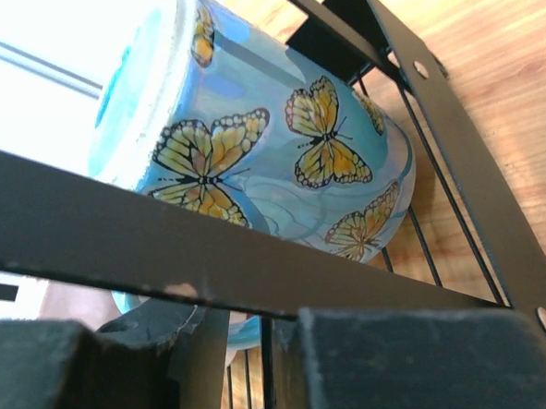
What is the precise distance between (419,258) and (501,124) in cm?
6.9

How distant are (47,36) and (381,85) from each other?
0.588 m

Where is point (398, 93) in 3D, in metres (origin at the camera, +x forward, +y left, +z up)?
(0.225, -0.071, 0.063)

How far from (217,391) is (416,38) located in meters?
0.169

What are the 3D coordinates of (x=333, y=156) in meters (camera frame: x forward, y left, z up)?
(0.137, -0.021, 0.017)

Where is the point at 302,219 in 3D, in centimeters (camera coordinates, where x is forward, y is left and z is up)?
(13.8, -1.0, -0.5)

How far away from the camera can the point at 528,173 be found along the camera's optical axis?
6.36 inches

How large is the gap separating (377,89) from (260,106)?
0.143 metres

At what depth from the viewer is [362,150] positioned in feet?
0.484

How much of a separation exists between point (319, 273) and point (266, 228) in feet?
0.228

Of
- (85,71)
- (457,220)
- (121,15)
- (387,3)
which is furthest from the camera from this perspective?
(85,71)

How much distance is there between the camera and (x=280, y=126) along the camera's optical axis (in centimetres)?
12.3

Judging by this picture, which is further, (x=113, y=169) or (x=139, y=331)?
(x=113, y=169)

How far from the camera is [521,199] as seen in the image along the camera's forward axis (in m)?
0.161

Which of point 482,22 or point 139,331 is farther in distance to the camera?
point 482,22

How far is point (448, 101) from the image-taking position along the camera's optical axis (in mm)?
154

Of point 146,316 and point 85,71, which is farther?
point 85,71

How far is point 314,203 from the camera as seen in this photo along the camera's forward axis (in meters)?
0.138

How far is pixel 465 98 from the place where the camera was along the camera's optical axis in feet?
0.637

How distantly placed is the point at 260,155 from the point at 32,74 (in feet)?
2.301

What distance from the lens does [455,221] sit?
0.589 ft

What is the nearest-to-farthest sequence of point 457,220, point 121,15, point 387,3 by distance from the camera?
point 457,220 → point 387,3 → point 121,15

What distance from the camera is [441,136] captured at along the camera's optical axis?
12.3 cm
